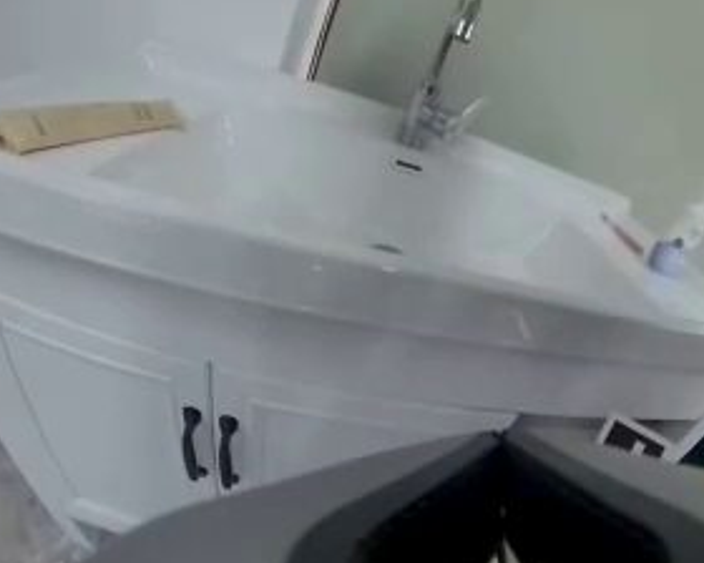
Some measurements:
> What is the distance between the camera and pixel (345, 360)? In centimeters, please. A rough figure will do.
31 cm.
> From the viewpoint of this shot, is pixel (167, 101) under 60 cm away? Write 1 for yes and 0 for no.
1
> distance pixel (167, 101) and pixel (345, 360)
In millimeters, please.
367 mm.
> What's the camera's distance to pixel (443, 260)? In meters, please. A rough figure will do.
0.59 m.
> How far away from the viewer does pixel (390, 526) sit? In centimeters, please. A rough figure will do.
7 cm.
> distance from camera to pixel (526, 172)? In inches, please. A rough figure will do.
26 in.
